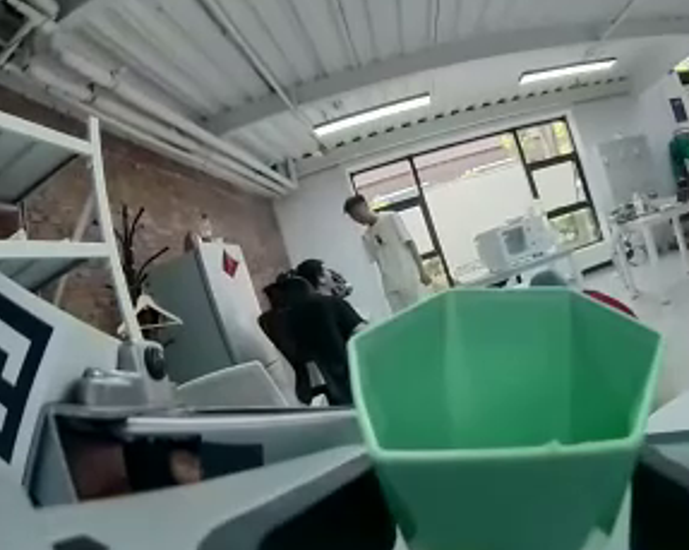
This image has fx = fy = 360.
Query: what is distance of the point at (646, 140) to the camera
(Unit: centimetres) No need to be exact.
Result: around 344 centimetres
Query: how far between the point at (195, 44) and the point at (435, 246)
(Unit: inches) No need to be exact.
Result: around 127 inches
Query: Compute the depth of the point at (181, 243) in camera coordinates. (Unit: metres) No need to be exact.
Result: around 3.10 metres
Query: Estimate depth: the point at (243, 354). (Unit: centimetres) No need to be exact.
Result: around 232 centimetres
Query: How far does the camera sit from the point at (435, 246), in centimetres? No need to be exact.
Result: around 442 centimetres
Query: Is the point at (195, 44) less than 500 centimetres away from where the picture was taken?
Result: yes
